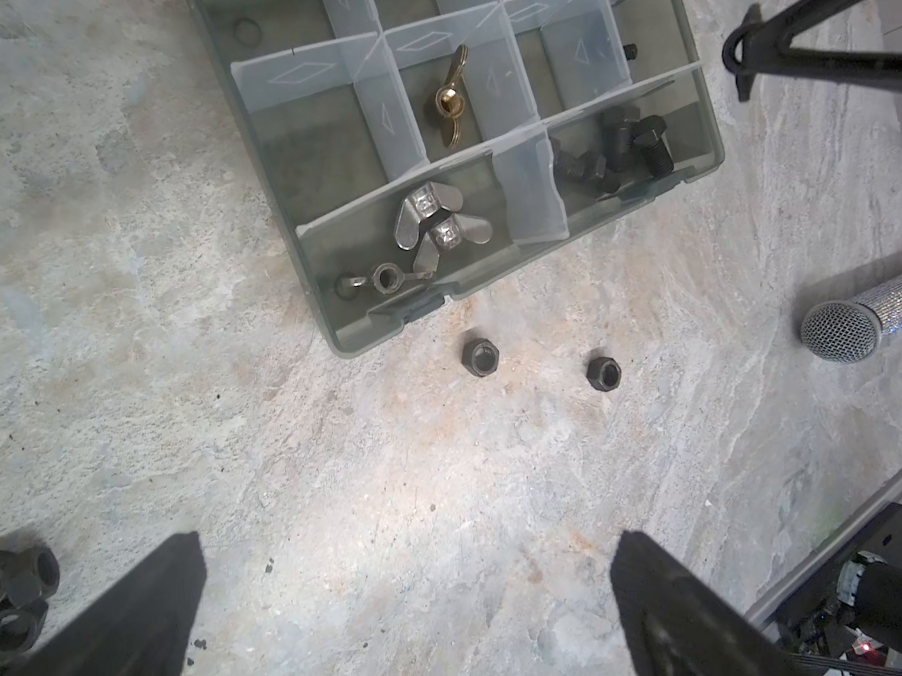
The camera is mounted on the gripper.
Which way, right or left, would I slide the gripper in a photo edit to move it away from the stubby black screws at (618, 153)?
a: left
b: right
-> a: left
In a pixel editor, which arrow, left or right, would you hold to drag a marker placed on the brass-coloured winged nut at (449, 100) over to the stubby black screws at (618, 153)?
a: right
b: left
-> a: right
